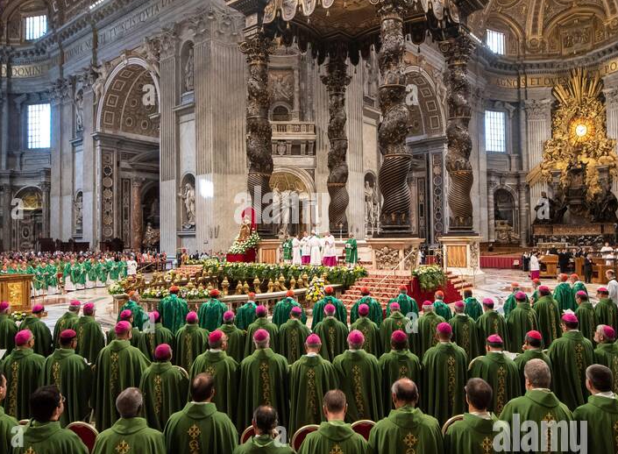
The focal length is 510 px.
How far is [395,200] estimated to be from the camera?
1160 cm

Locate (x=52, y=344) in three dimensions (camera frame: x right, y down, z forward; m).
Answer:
(-3.09, 1.41, 5.87)

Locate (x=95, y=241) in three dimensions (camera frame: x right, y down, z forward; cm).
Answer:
(-1120, 80, 2597)

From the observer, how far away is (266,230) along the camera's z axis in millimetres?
14907

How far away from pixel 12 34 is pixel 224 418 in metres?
36.1

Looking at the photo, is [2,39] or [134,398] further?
[2,39]

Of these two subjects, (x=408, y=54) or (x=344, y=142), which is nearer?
(x=344, y=142)

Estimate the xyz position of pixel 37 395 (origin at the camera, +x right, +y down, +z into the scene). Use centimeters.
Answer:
(-138, 86, 246)

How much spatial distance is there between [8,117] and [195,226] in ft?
57.9

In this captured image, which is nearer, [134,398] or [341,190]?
[134,398]

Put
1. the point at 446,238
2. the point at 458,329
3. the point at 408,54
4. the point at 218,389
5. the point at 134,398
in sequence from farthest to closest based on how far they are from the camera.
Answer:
1. the point at 408,54
2. the point at 446,238
3. the point at 458,329
4. the point at 218,389
5. the point at 134,398

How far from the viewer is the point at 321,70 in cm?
2324

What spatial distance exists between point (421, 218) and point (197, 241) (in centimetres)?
1475

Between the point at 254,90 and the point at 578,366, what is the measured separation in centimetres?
1130

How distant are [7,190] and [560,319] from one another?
3231cm

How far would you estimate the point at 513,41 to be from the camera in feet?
109

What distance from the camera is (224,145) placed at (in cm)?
2139

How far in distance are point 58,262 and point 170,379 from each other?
16.8 meters

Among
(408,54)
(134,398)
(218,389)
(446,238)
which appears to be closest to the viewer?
(134,398)

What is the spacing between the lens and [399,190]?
11.5 metres

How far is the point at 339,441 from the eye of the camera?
8.24 ft

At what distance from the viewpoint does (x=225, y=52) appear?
21652 mm

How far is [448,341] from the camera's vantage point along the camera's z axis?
5020 millimetres
